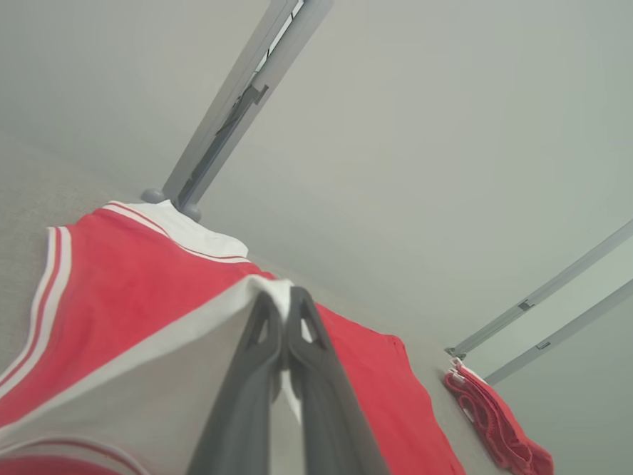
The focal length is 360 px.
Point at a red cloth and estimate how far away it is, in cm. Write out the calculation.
Location: (519, 455)
Opposite edges: (484, 441), (513, 416)
Span in pixels = √((513 − 484)² + (441 − 416)²) = 38 px
Actual span ≈ 4.8 cm
Depth = focal length × actual span ÷ span in pixels = 360 × 4.8 ÷ 38 = 45.5 cm
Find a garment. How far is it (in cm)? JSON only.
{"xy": [75, 433], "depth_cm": 14.5}
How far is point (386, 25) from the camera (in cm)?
56.2
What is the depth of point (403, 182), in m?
0.748
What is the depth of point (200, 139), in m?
0.616
